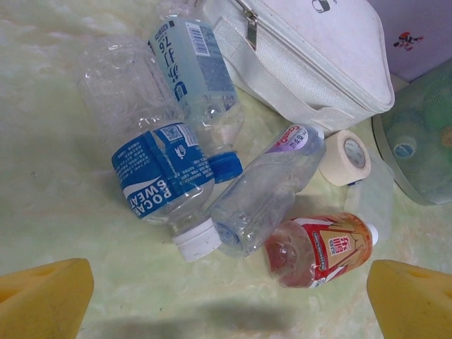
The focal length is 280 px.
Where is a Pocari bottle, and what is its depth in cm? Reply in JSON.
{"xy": [160, 164], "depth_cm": 17.4}
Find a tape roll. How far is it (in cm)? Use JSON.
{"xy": [346, 164], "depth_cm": 33.5}
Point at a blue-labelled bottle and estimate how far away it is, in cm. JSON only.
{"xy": [184, 45], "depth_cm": 22.7}
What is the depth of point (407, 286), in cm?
7.3
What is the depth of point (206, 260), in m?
0.233
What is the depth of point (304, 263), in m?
0.228
